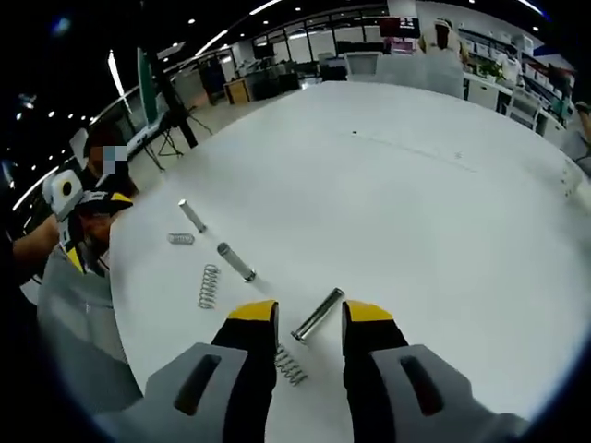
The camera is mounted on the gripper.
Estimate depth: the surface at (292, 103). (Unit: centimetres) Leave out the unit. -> 64.0
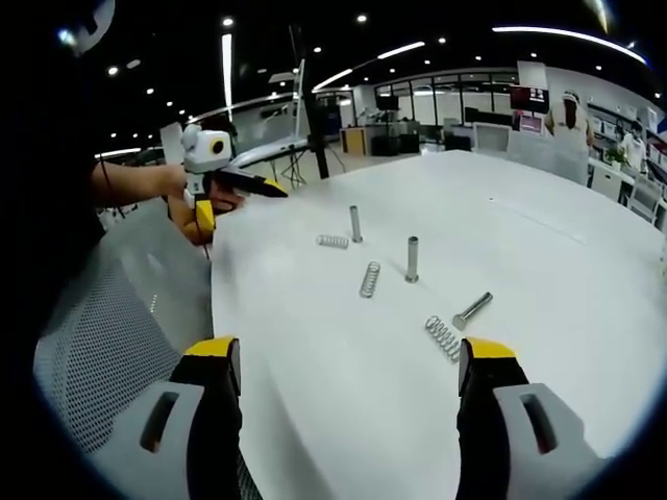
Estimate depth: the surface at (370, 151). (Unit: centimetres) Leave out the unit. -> 499.8
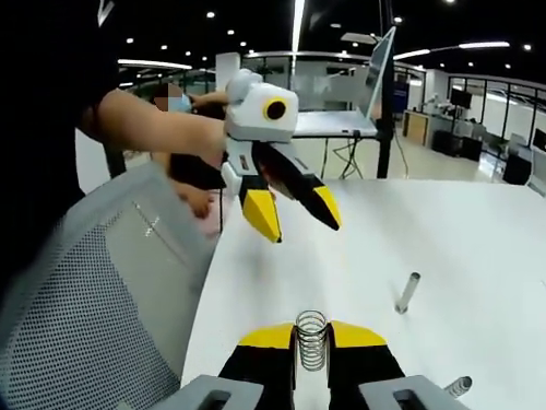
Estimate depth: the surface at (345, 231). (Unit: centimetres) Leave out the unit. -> 38.4
